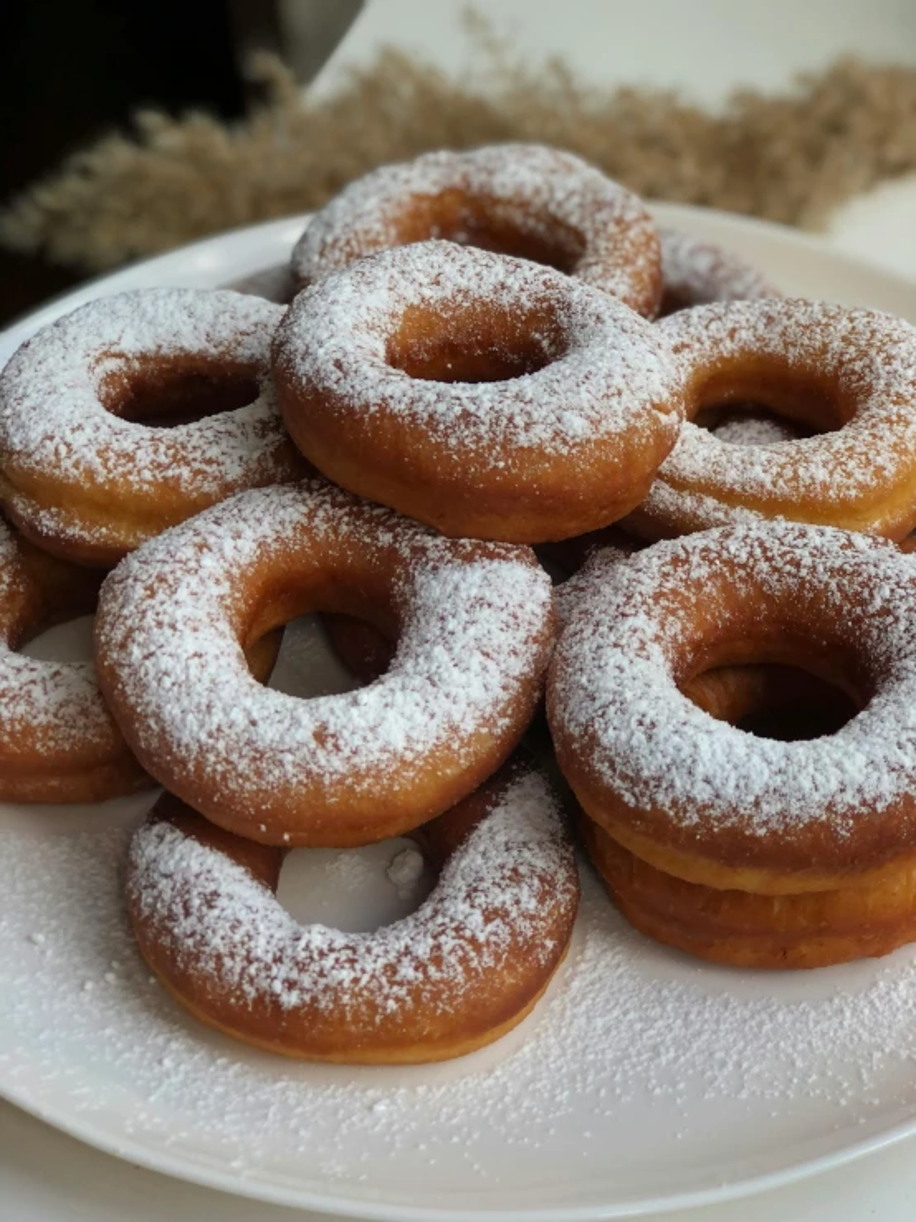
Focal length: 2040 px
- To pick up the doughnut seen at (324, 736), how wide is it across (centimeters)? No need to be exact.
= 9
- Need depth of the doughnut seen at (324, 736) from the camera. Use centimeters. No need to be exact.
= 38
